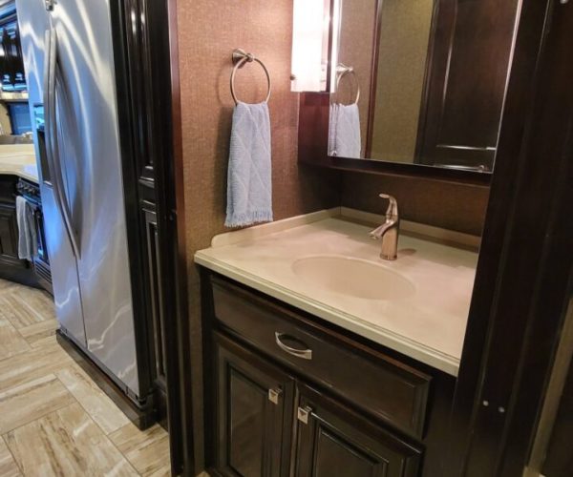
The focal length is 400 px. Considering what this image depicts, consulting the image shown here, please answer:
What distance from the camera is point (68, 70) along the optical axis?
1.52 m

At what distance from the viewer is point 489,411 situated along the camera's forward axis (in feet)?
1.77

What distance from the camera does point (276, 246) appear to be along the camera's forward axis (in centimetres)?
131

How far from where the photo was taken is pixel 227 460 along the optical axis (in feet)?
4.50

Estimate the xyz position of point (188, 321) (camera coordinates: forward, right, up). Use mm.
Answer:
(1292, -316, -267)

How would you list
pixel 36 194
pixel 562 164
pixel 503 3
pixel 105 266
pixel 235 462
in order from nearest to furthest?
1. pixel 562 164
2. pixel 503 3
3. pixel 235 462
4. pixel 105 266
5. pixel 36 194

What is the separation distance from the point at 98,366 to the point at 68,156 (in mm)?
1025

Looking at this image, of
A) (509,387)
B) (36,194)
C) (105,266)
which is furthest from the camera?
(36,194)

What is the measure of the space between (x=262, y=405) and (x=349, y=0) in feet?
4.34

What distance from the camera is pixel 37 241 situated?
2709 mm

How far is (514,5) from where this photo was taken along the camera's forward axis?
3.37 ft

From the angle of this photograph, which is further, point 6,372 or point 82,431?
point 6,372

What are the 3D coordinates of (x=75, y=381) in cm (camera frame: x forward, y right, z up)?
(199, -105, -71)

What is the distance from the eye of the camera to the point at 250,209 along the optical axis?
50.3 inches

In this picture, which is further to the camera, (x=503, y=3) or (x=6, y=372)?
(x=6, y=372)

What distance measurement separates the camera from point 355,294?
129 centimetres

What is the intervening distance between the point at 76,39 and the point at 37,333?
1783mm

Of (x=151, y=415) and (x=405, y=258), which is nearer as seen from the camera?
(x=405, y=258)

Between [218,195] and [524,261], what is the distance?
3.07ft

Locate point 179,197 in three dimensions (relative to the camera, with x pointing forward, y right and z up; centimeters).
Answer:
(116, -31, 12)

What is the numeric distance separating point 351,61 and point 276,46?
287 millimetres

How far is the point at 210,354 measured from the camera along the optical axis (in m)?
1.32

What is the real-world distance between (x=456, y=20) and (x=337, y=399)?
1.09 m
